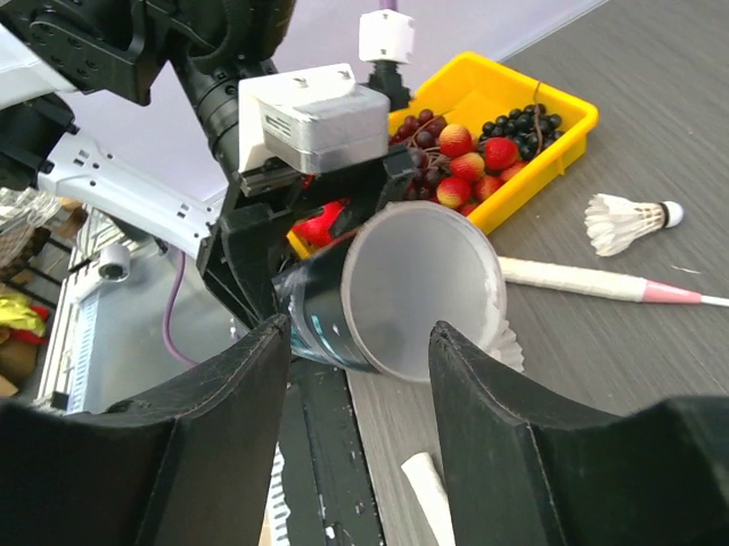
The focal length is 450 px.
**Question:** Which object has the greater depth, the spot at (353,56) or the racket handle @ (581,279)?
**Answer:** The spot at (353,56) is further.

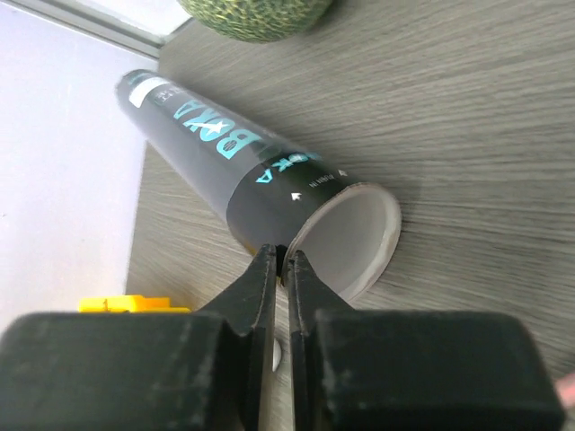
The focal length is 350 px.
**Question:** Which object has the greater depth, the long black tube @ (206,153) or the spot at (154,321)?
**Answer:** The long black tube @ (206,153) is further.

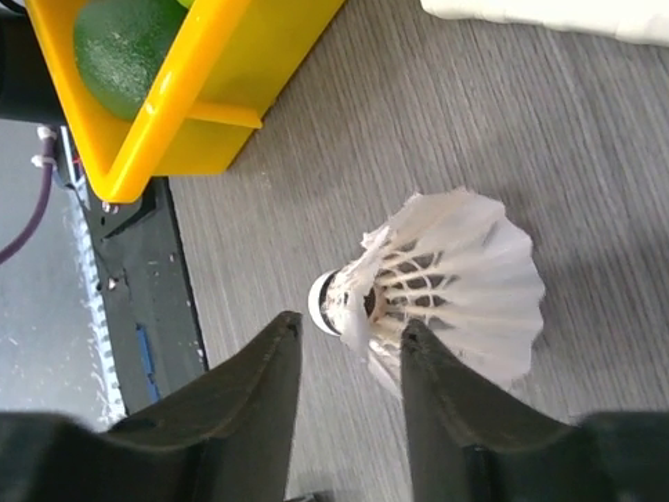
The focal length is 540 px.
**Question:** Which object has the greater depth, the spot at (449,80) or the bench @ (633,180)?
**Answer:** The spot at (449,80) is further.

